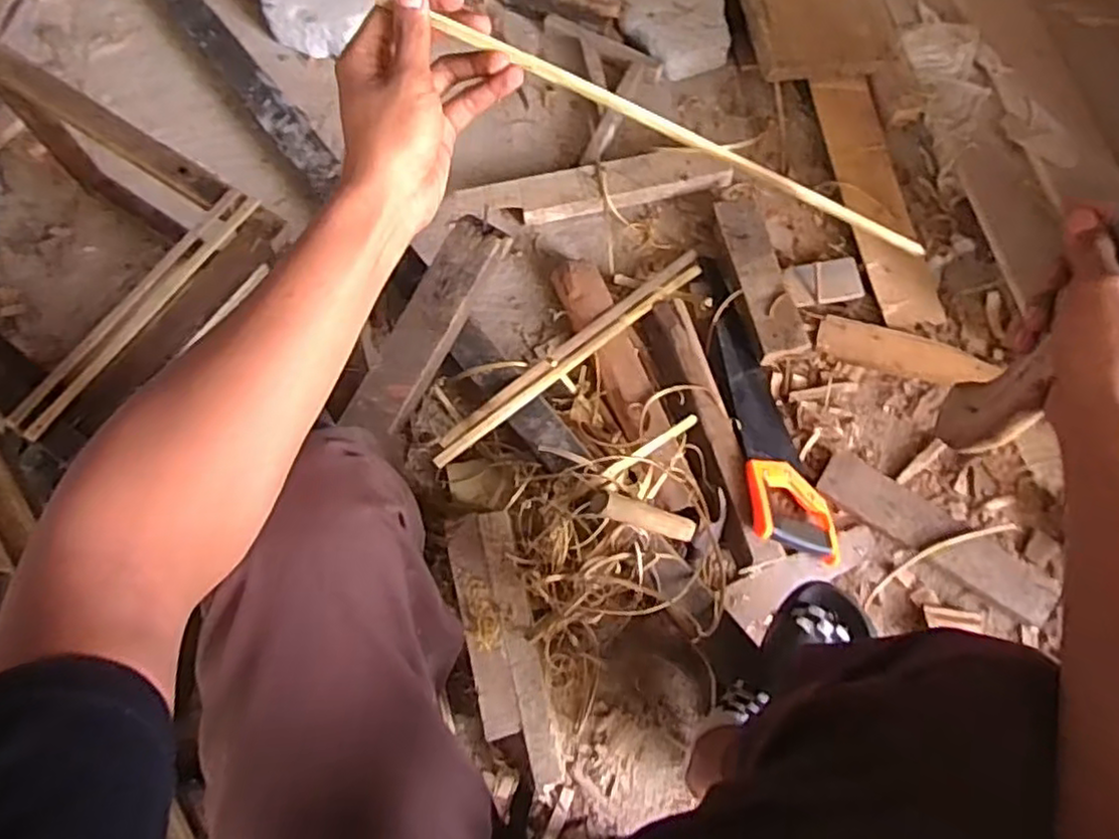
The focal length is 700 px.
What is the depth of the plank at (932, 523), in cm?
90.2
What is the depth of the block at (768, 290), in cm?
96.9
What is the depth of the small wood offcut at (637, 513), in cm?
80.3
